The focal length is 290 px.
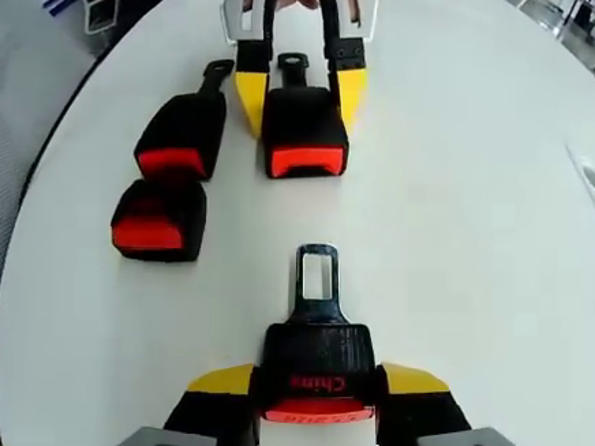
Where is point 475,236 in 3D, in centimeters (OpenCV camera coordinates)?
(12.5, 0.7, 17.6)

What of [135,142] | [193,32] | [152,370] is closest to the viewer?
[152,370]

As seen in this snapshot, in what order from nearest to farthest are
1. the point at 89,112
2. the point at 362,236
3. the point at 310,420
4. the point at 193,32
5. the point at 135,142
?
the point at 310,420 < the point at 362,236 < the point at 135,142 < the point at 89,112 < the point at 193,32

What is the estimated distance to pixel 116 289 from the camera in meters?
0.150

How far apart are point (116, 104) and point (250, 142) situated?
171 millimetres

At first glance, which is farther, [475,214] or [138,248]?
[475,214]

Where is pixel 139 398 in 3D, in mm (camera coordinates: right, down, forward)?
(-88, 94, 120)

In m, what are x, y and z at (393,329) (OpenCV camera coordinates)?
(0.053, 0.058, 0.145)

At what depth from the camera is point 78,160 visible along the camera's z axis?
0.204 metres

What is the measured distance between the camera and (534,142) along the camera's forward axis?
0.795 ft

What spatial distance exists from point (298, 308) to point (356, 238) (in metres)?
0.059

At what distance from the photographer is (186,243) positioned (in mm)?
144

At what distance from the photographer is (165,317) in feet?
0.474

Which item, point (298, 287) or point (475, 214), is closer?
point (298, 287)

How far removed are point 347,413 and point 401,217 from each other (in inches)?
4.92

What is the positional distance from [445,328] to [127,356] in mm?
185

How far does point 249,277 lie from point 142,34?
0.437m

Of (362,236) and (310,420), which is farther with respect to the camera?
(362,236)

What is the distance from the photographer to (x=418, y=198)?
0.189 metres

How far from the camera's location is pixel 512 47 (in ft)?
1.317

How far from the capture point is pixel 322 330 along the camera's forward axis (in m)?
0.127

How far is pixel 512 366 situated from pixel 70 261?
1.012 feet

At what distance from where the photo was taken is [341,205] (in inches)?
7.23
